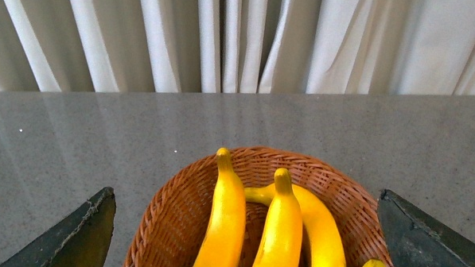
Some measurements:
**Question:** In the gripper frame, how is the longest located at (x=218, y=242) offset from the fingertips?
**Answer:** 10mm left, 154mm down and 111mm forward

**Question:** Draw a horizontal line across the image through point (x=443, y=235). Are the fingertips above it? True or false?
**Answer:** true

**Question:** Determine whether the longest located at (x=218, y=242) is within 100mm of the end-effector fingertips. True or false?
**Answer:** false

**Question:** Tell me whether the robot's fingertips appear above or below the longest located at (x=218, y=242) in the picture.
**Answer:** above

